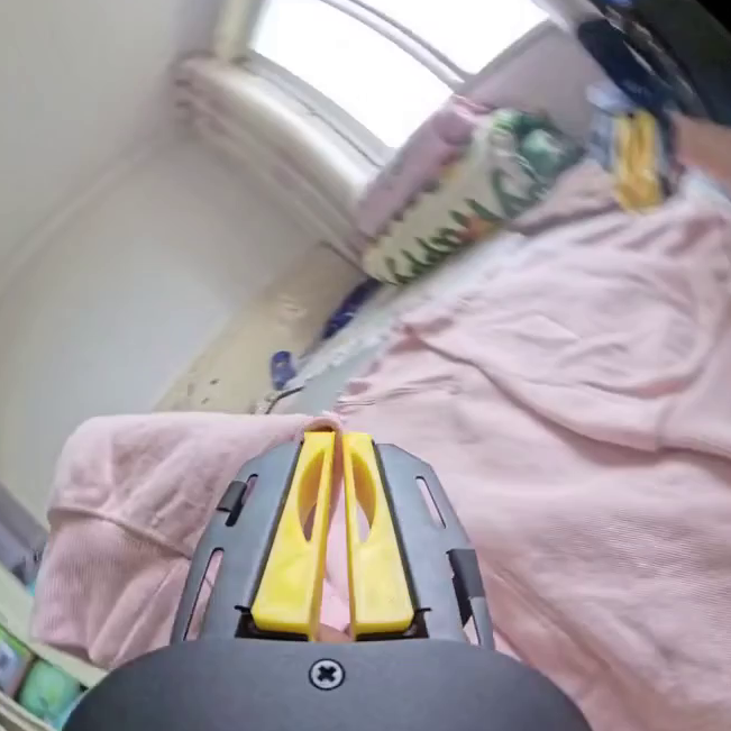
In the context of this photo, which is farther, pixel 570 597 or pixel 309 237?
pixel 309 237

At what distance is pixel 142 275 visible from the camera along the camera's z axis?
2.750 meters

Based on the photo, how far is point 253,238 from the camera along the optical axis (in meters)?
3.337

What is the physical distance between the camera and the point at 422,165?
159.4 cm

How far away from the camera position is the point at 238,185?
333.9cm

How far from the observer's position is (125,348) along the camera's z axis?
2583 millimetres

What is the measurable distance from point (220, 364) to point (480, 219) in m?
2.578

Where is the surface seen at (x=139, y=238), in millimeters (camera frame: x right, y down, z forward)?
(-2353, -1493, 2775)

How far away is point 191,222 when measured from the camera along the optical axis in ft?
9.993

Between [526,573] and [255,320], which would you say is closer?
[526,573]

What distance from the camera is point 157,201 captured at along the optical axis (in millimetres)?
2893

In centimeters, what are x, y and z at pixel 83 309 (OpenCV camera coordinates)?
(-281.6, -73.2, 242.6)

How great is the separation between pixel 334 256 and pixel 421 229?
208.7 cm

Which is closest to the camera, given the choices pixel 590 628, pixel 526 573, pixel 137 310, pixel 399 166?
pixel 590 628

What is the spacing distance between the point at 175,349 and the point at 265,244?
60.29 inches

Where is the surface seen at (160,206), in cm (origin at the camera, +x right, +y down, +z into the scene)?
(-221.2, -191.1, 290.2)

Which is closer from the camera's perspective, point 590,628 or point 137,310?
point 590,628

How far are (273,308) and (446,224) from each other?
85.85 inches

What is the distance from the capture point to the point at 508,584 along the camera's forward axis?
223 millimetres

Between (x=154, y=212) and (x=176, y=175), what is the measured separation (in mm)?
573

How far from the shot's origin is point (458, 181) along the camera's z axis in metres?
1.417

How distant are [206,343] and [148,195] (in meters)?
1.960

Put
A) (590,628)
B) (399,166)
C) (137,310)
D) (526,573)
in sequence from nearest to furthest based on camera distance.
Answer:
(590,628) → (526,573) → (399,166) → (137,310)
